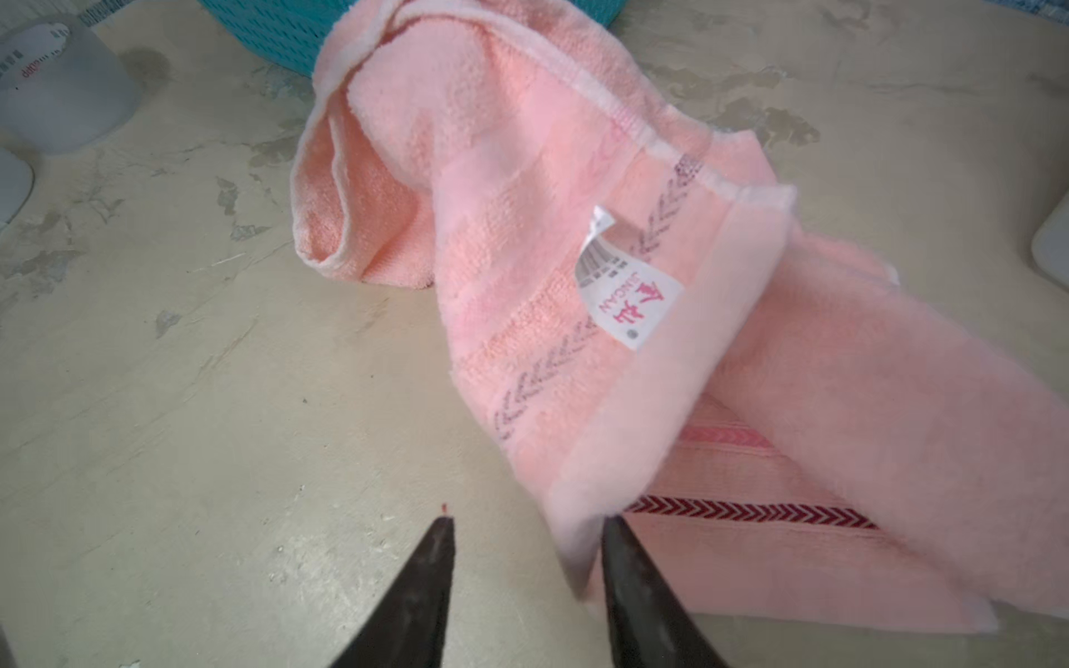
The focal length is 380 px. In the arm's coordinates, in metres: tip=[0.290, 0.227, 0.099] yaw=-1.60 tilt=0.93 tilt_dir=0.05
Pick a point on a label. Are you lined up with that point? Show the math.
Label: at (630, 290)
Spot straight below the gripper: (544, 536)
Gap right in the picture ≈ 0.033 m
Gap up in the picture ≈ 0.063 m
Picture right, in the arm's axes = (cos(yaw), sin(yaw)) = (cos(-1.60), sin(-1.60)) = (-0.029, -1.000)
Picture up, in the arm's axes = (-sin(yaw), cos(yaw)) = (1.000, -0.029)
Move = gap right × picture right + gap up × picture up = 0.033 × (-0.029, -1.000) + 0.063 × (1.000, -0.029) = (0.062, -0.035) m
Target = tip + move = (0.290, 0.227) + (0.062, -0.035) = (0.352, 0.192) m
Length of the move = √(0.062² + (-0.035)²) = 0.071 m
Lined up (within 0.02 m)? 0.071 ≥ 0.02, so no
